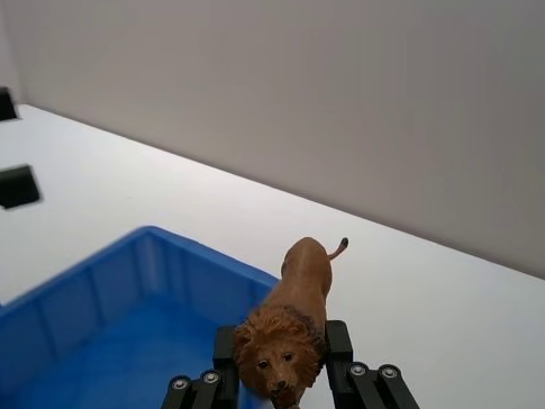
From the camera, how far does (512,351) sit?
383 mm

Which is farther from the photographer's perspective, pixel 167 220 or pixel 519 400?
pixel 167 220

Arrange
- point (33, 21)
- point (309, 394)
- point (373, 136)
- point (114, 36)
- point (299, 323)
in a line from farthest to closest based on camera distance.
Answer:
point (33, 21), point (114, 36), point (373, 136), point (309, 394), point (299, 323)

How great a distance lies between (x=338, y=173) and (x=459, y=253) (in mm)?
172

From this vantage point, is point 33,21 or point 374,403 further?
point 33,21

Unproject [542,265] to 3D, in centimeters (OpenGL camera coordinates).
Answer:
(29.0, -6.6, -47.3)

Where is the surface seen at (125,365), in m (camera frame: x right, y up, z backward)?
(-0.118, -0.130, -0.348)

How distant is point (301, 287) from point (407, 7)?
38.4 centimetres

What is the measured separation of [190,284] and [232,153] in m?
0.295

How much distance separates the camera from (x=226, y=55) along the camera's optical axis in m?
0.584

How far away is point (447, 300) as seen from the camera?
17.16 inches

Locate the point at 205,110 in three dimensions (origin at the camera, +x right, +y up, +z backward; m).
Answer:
(-0.097, 0.134, -0.642)

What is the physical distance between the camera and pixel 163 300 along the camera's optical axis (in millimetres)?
413

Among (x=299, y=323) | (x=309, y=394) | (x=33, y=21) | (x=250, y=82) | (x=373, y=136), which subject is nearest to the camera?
(x=299, y=323)

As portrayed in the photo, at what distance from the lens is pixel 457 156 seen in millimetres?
478

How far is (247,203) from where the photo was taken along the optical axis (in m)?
0.581

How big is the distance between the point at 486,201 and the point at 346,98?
0.193 m

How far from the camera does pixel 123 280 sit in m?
0.387

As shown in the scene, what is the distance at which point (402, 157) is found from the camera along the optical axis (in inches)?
20.19

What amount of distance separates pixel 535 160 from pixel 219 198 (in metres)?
0.365

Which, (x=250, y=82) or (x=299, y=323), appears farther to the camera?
(x=250, y=82)

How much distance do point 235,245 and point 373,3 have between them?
0.295m

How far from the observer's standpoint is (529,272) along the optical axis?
0.483 metres
